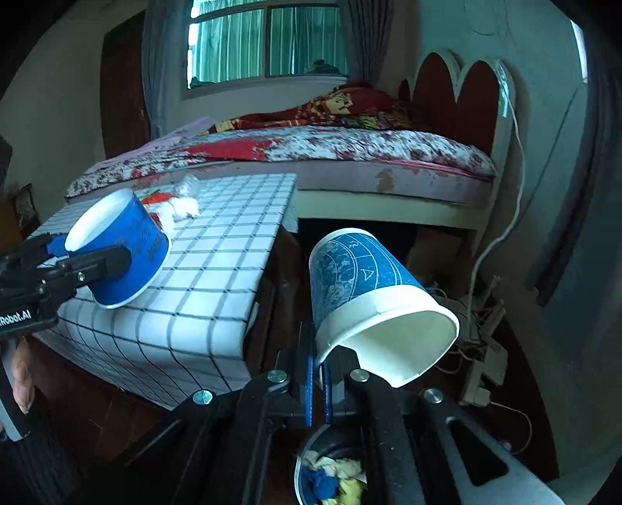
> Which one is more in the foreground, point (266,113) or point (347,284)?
point (347,284)
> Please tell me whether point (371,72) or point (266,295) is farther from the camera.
point (371,72)
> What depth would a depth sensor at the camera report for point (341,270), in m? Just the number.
0.116
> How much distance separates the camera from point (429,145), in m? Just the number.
0.632
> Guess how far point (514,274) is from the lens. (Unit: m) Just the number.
0.606
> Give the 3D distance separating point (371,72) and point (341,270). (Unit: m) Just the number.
2.140
